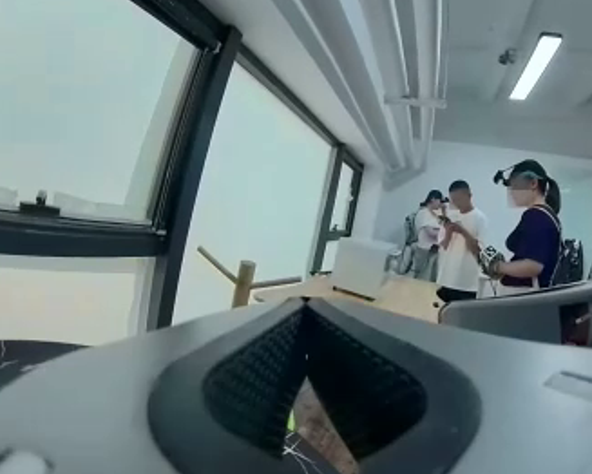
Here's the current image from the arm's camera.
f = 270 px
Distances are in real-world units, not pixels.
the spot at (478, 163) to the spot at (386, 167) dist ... 1.52 meters
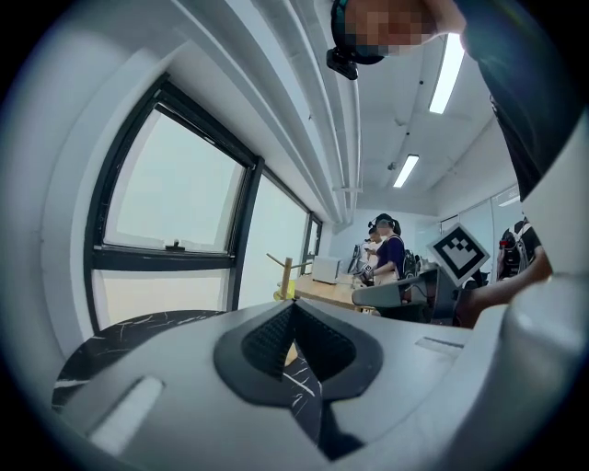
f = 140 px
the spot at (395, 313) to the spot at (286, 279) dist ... 0.31 meters
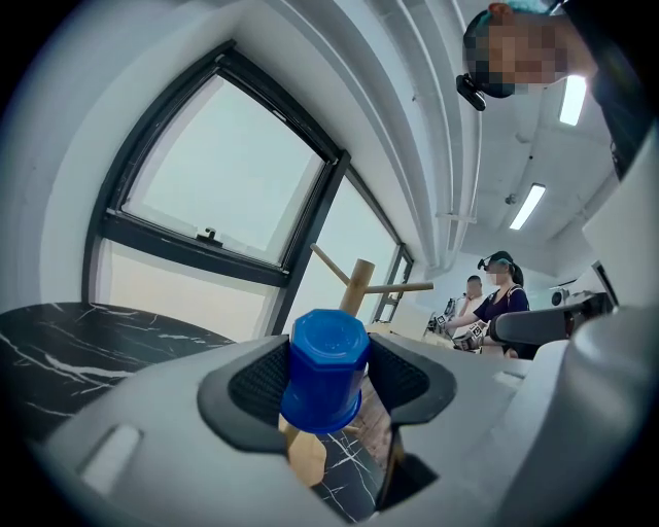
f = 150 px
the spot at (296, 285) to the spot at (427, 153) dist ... 1.27 meters
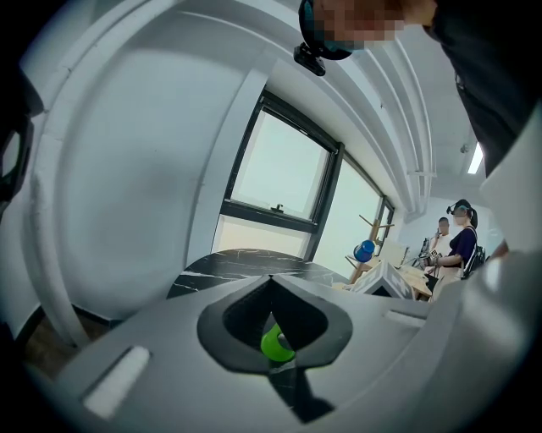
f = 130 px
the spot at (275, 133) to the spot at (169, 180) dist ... 0.83 meters
